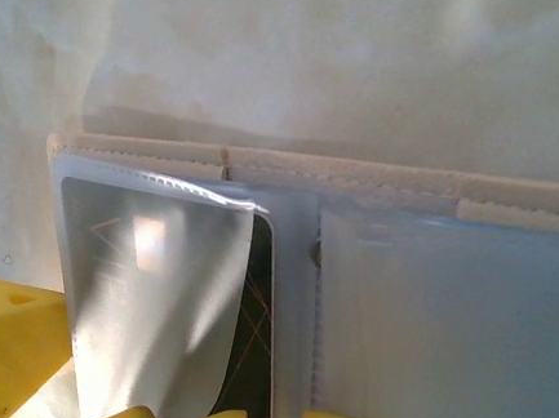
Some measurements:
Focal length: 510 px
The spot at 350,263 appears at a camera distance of 7.9 centimeters.
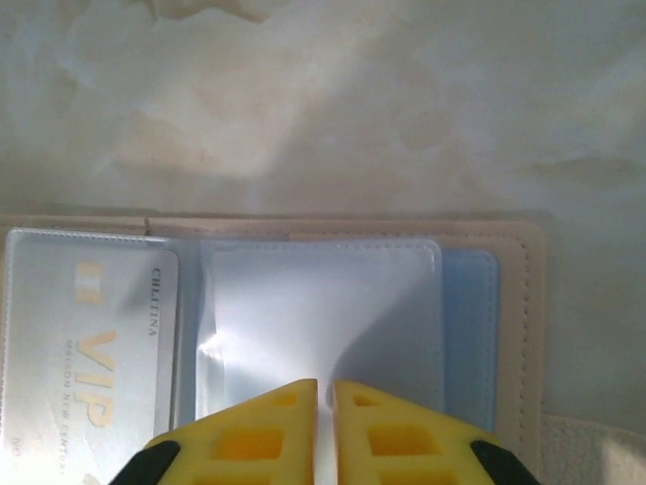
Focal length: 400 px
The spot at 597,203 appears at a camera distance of 8.6 centimeters.
